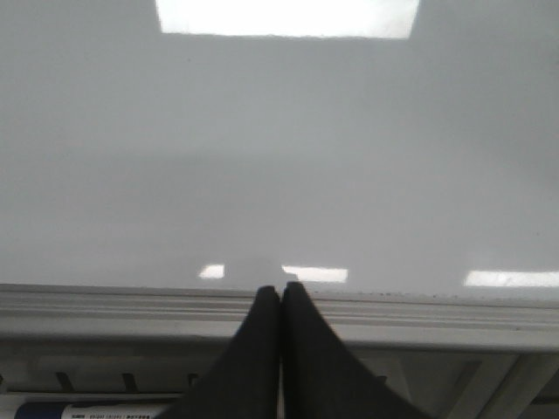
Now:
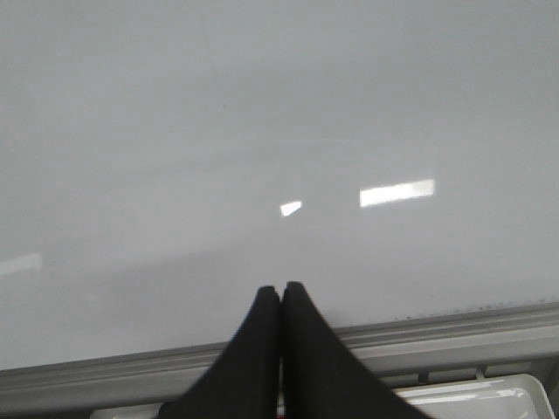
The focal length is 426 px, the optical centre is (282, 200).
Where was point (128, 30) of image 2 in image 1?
out of view
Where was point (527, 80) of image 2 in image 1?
[451, 113]
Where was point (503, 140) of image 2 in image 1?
[425, 158]
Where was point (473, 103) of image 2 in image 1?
[406, 121]
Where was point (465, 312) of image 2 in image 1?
[370, 301]
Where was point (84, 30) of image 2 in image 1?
out of view
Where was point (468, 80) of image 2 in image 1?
[404, 101]
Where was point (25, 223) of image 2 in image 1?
out of view
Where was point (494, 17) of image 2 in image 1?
[432, 57]
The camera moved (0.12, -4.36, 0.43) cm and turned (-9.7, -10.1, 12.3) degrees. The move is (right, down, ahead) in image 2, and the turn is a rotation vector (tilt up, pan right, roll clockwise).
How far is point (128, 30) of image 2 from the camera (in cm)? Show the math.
In image 1: out of view, so can't triangulate
Depth by eye ≈ 17.6 cm
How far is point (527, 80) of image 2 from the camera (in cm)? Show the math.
In image 1: (451, 113)
Lens distortion: small
Corrected for the turn = (451, 113) rotated by (9.7, 10.1, -12.3) degrees = (524, -26)
Parallax in y = -26 − 80 = -106 px
Pixels from centre = -26 − 200 = -226 px
Depth = (focal length × move down − pixels from centre × move ahead) ÷ parallax = (426 × (-4.36) − (-226) × 0.43) ÷ (-106) = (-1857.36 − (-97.18)) ÷ (-106) = -1760.18 ÷ (-106) = 16.6 cm
